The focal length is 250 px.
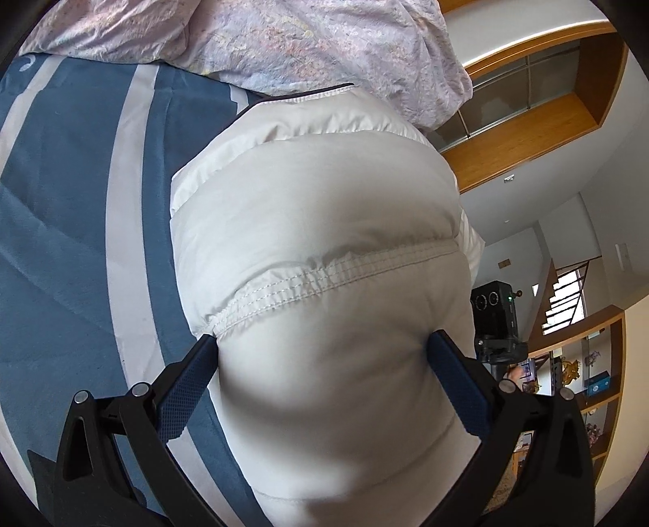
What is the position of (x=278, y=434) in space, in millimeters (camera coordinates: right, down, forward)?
(-18, 67, 80)

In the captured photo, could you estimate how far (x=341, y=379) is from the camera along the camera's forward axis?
0.279ft

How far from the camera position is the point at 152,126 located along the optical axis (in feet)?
0.508

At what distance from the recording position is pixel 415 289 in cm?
10.4

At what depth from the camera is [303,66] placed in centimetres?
24.2

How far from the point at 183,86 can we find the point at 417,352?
0.315 metres

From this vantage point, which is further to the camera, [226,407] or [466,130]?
[466,130]

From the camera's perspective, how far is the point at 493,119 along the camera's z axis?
105.3 centimetres

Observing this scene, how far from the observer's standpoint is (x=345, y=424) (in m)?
0.081

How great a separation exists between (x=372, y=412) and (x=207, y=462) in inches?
4.52

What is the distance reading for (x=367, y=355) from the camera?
0.296 feet

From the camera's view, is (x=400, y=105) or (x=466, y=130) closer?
(x=400, y=105)

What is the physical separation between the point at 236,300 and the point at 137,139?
17.1 cm

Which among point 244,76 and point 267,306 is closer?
point 267,306

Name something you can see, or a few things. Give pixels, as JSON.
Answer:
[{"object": "crumpled pale floral quilt", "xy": [284, 40]}, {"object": "stand", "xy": [497, 320]}]

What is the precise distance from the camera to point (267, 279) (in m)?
0.092

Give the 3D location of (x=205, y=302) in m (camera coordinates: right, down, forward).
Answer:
(-0.053, 0.018, 0.103)

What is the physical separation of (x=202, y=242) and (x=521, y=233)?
501.5 cm
